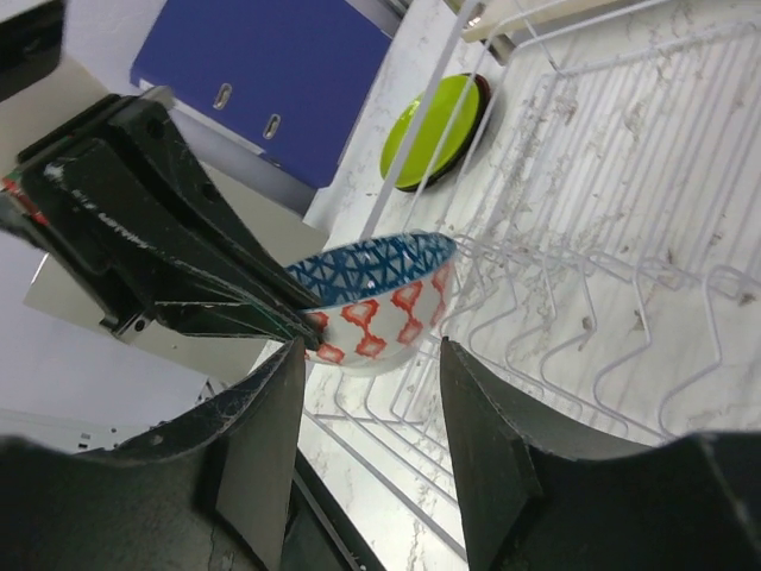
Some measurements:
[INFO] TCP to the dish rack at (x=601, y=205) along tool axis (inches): 8.1
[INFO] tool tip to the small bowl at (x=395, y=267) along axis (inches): 5.0
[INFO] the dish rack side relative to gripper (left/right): right
